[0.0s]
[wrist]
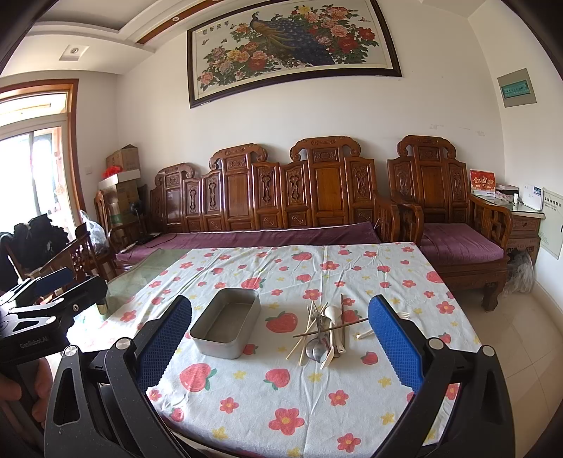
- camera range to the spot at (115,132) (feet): 6
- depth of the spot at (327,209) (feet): 5
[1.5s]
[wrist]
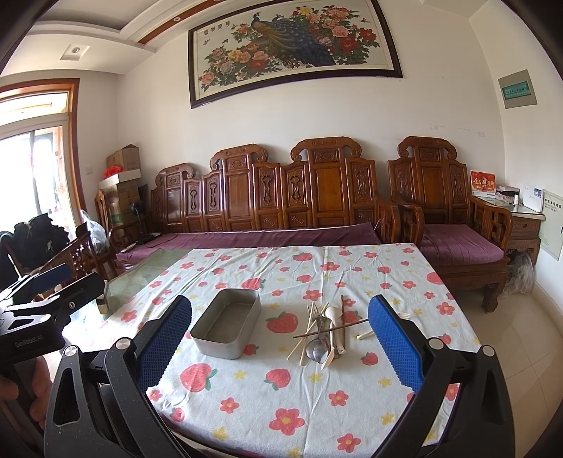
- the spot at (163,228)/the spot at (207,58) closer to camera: spot at (207,58)
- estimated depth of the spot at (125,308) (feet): 2
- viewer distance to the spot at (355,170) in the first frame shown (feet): 5
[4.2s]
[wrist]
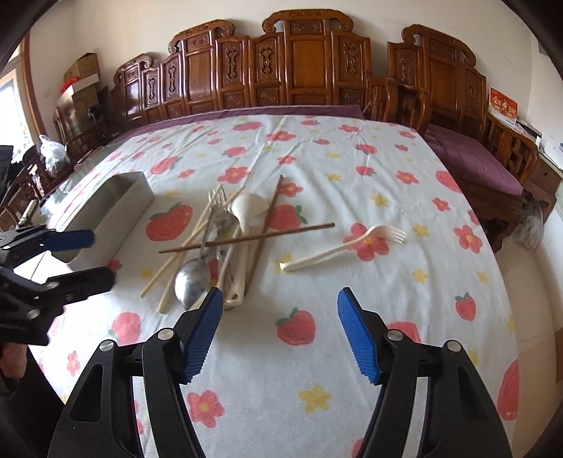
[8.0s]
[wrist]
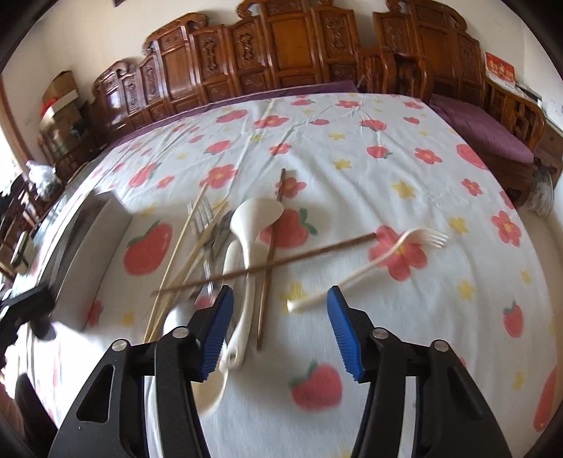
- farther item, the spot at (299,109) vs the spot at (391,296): spot at (299,109)
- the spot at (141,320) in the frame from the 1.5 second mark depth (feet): 2
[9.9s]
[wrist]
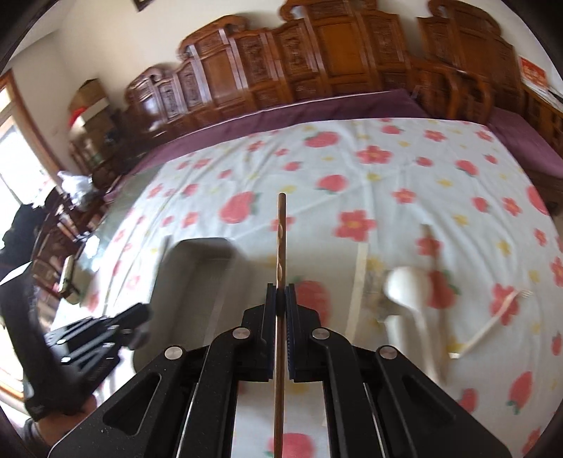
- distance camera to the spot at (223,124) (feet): 4
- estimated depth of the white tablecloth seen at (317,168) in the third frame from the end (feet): 1
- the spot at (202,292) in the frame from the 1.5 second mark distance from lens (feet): 2
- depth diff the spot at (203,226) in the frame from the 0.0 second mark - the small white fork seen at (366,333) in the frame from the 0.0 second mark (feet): 4
